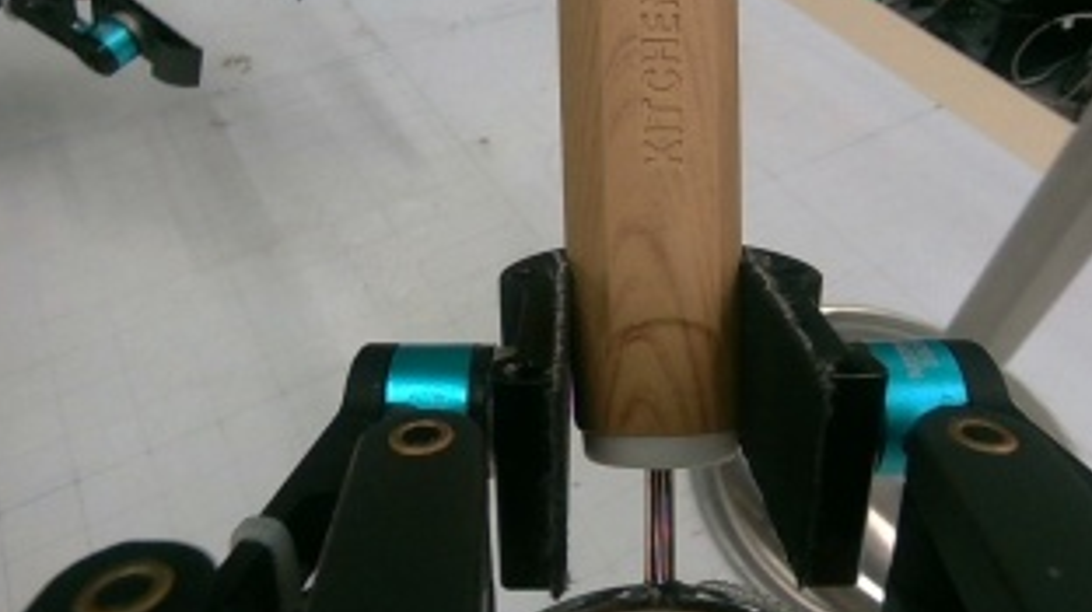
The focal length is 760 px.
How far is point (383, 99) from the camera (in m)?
0.413
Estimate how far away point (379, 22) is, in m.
0.466
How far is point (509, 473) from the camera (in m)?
0.067
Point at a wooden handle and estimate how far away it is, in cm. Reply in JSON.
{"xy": [649, 5], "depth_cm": 8.7}
